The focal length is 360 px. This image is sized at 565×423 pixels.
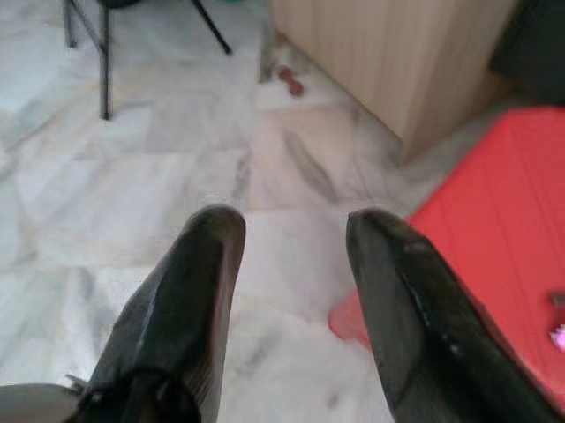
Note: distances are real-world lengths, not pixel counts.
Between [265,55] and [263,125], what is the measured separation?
27.2 cm

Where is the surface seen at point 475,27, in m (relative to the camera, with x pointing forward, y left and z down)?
(0.563, -0.314, -0.290)

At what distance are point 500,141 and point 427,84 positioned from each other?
0.965 feet

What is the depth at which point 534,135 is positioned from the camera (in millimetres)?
370

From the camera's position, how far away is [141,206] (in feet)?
3.00

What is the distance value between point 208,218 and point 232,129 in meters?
0.94

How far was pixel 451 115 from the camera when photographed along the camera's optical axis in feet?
2.63

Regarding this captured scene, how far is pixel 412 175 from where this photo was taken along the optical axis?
2.826 feet

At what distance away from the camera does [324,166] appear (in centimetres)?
89.9

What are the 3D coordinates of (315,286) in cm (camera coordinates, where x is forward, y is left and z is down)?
(76.9, -7.6, 17.3)

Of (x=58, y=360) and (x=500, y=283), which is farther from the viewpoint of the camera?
(x=58, y=360)

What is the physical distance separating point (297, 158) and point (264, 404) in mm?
570

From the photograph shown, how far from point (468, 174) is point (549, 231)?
0.09m

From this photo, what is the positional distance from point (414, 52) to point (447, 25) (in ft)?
0.27

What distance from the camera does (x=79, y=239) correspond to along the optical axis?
90.0cm

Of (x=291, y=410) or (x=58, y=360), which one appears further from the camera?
(x=58, y=360)

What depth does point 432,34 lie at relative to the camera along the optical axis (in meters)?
0.54

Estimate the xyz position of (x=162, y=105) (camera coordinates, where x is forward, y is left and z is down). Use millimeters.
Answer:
(1061, 355, -309)

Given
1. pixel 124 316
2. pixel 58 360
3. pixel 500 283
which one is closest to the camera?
pixel 124 316

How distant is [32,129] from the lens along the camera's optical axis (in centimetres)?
109.4

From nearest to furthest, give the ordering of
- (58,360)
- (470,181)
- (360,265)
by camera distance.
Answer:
(360,265) < (470,181) < (58,360)

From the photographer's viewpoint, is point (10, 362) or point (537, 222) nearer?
point (537, 222)

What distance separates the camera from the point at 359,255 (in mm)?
91
